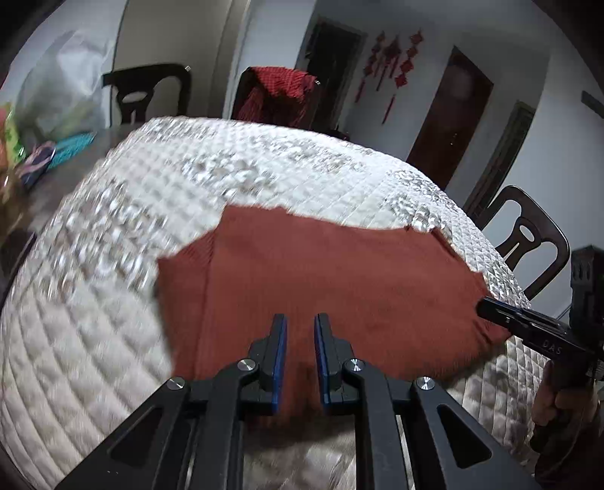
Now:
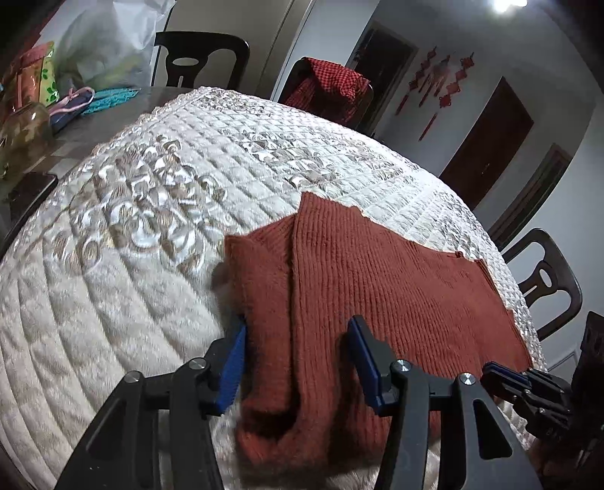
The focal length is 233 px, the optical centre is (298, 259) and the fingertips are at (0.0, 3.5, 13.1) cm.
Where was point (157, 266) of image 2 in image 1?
[115, 288]
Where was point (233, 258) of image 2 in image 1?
[162, 274]
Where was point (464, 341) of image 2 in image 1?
[405, 313]
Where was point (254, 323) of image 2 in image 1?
[177, 321]
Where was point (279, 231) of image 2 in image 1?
[206, 242]
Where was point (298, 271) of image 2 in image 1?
[214, 274]
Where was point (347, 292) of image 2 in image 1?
[262, 284]
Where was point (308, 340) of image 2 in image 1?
[219, 330]
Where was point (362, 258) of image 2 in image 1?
[282, 252]
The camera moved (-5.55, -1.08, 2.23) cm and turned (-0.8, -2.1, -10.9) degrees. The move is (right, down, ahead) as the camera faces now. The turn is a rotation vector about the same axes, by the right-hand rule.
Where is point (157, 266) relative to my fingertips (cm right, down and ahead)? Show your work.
In image 1: (115, 288)
Lens distortion: too large to triangulate
Depth ≈ 12.7 cm
Right of the camera ≈ -8.8 cm
Down from the camera ≈ 0.4 cm
Offset = (right, down, depth) - fingertips = (-8.8, 0.4, 12.7) - (0.0, 3.5, 13.1) = (-8.8, -3.1, -0.4) cm
Between the fingers? no
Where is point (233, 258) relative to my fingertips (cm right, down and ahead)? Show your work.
In image 1: (162, 274)
Lens distortion: too large to triangulate
Depth ≈ 13.3 cm
Right of the camera ≈ -3.9 cm
Down from the camera ≈ 0.0 cm
Offset = (right, down, depth) - fingertips = (-3.9, 0.0, 13.3) - (0.0, 3.5, 13.1) = (-3.9, -3.5, 0.2) cm
Between the fingers? no
